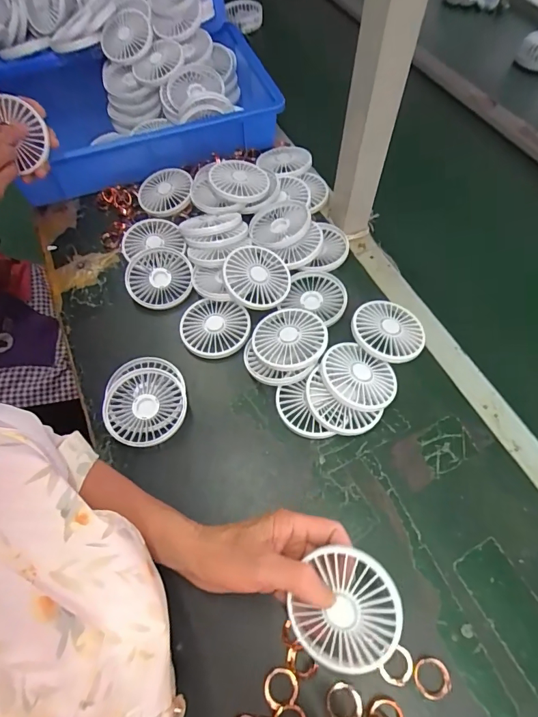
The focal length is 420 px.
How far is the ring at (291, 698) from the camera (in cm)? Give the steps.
Opposite edges: (276, 667), (276, 710)
Real span: about 3.5 cm
Apparent span = 710 - 667 = 43 px
Distance from the camera = focal length * real span / apparent span = 420 * 3.5 / 43 = 34.2 cm
